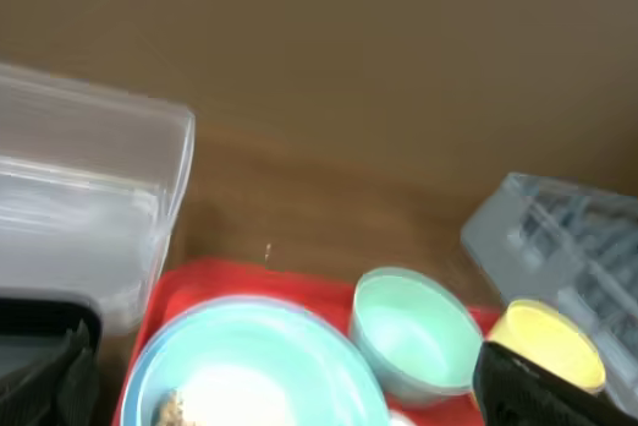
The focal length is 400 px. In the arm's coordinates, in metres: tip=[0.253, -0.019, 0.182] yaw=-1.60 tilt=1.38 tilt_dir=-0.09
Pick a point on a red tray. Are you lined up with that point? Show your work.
Red tray: pixel (209, 279)
Where the gripper would land if it went straight down: below the image
Gap right in the image ~ -0.016 m
Gap up in the image ~ 0.200 m
Image right, in the arm's axes = (cos(yaw), sin(yaw)) = (cos(-1.60), sin(-1.60)) = (-0.029, -1.000)
Image up, in the arm's axes = (-sin(yaw), cos(yaw)) = (1.000, -0.029)
Move = gap right * image right + gap up * image up = -0.016 * (-0.029, -1.000) + 0.200 * (1.000, -0.029) = (0.200, 0.010) m
Target = tip + move = (0.253, -0.019) + (0.200, 0.010) = (0.453, -0.009) m
Length of the move = sqrt(0.200**2 + 0.010**2) = 0.200 m
Lined up (within 0.02 m)? 0.200 >= 0.02, so no
